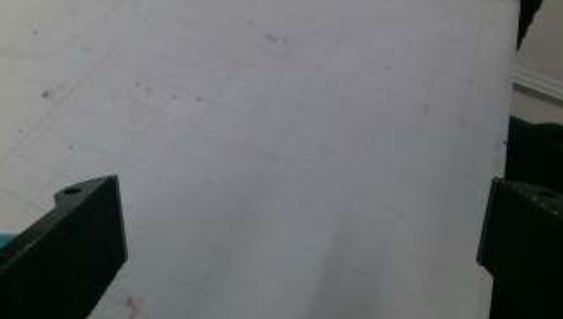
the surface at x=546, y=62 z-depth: 1.080 metres
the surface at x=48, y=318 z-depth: 0.066 metres
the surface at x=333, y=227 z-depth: 0.185 metres
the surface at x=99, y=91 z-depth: 0.217 metres
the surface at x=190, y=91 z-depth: 0.224 metres
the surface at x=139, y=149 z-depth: 0.197 metres
